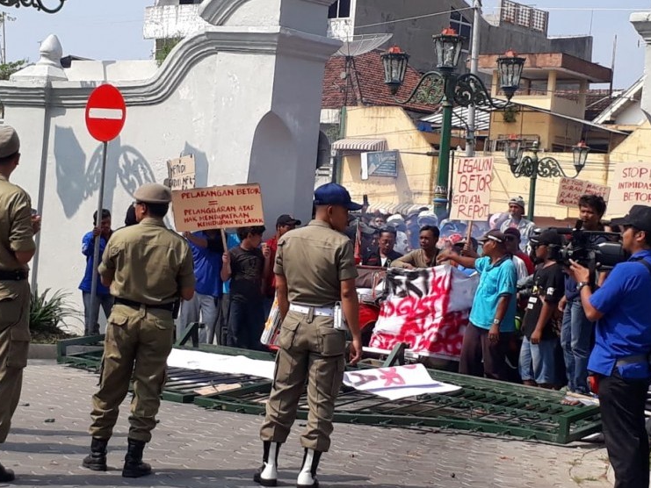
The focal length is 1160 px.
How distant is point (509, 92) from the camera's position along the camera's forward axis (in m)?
19.7

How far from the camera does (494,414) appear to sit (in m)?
10.7

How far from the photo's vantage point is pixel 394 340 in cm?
1355

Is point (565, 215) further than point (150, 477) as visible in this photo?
Yes

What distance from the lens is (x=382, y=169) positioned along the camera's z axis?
46.5 metres

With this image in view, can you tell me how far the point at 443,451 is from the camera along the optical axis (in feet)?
30.5

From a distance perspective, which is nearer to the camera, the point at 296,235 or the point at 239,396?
the point at 296,235

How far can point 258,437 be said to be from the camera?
9256 millimetres

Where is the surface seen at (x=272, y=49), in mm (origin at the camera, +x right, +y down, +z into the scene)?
(-620, -2289, 13609)

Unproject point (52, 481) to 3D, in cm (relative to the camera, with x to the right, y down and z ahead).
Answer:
(-165, 144, 701)

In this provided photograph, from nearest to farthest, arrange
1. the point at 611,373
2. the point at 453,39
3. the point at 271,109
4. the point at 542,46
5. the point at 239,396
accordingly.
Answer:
the point at 611,373, the point at 239,396, the point at 271,109, the point at 453,39, the point at 542,46

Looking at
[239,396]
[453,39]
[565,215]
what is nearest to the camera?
[239,396]

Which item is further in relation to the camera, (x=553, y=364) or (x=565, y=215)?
(x=565, y=215)

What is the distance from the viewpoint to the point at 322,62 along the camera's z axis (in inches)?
553

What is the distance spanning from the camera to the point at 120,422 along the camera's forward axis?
939cm

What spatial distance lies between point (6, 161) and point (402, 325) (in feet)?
23.2

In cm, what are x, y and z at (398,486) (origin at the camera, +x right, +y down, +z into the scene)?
(50, 165, 785)

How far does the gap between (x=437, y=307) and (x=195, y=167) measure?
3437 millimetres

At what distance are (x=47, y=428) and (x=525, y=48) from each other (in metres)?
53.9

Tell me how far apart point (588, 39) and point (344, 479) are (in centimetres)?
5673

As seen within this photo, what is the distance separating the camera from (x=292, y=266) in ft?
25.0

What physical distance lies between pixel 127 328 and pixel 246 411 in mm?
3063

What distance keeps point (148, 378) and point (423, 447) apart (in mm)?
2841
